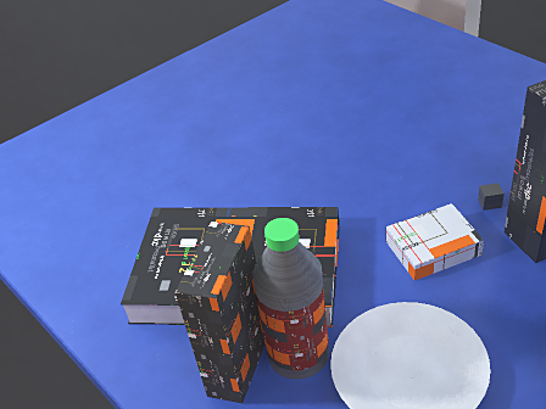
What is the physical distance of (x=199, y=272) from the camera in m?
0.64

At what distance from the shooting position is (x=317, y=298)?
26.35 inches

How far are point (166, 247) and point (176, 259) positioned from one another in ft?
0.08

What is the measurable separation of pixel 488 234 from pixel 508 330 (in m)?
0.15

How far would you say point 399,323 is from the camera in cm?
76.0

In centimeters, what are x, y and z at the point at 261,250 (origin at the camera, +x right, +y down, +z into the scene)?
(-1.3, 5.3, 83.0)

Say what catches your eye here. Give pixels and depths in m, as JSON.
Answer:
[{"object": "bottle", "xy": [291, 302], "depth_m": 0.653}, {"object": "box", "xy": [434, 241], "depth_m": 0.821}, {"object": "block", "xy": [490, 196], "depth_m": 0.874}]

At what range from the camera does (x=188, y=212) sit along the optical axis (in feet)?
2.93

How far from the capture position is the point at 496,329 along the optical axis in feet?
2.46

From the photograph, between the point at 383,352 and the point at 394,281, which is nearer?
the point at 383,352

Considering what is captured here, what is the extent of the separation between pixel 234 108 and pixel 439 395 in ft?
1.91

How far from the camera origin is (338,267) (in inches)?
33.23

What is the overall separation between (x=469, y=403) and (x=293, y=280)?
0.21 meters

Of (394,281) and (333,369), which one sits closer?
(333,369)

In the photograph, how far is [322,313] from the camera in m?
0.69

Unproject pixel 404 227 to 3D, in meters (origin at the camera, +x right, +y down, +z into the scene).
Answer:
(0.156, 0.027, 0.844)

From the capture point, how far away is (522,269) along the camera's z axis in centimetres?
80.9
